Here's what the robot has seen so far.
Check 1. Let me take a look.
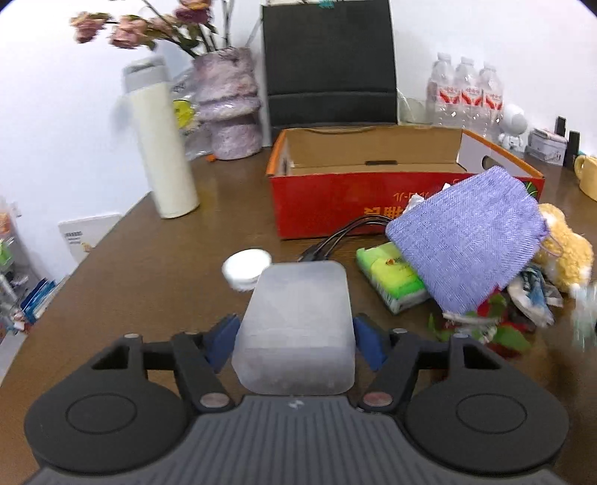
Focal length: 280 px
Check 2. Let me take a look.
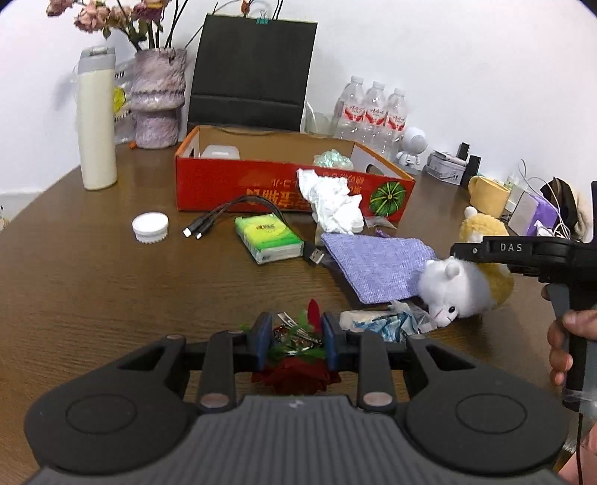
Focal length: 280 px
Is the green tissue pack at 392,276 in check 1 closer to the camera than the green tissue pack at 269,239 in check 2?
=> Yes.
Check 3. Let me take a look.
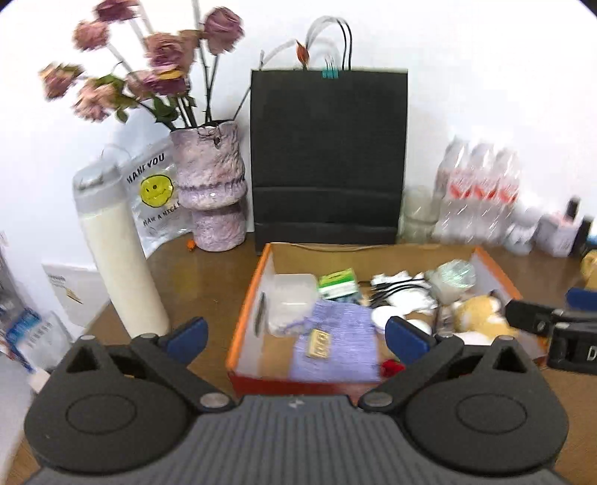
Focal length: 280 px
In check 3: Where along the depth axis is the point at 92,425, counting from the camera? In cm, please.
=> 3.9
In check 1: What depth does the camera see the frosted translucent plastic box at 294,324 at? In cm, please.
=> 12.7
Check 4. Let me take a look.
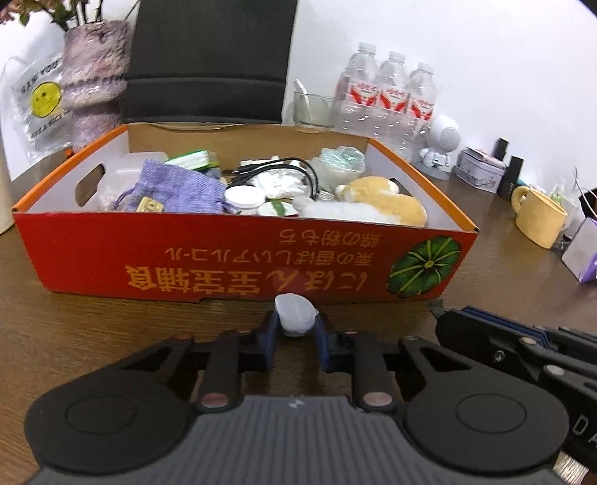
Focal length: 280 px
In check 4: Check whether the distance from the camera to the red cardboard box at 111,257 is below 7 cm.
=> No.
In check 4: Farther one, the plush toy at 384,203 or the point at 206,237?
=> plush toy at 384,203
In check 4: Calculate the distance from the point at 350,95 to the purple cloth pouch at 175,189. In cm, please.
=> 35.1
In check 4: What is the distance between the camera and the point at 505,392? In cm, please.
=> 5.0
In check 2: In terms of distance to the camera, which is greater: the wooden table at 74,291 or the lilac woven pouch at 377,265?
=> lilac woven pouch
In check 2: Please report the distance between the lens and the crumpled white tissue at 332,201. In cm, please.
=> 29.0
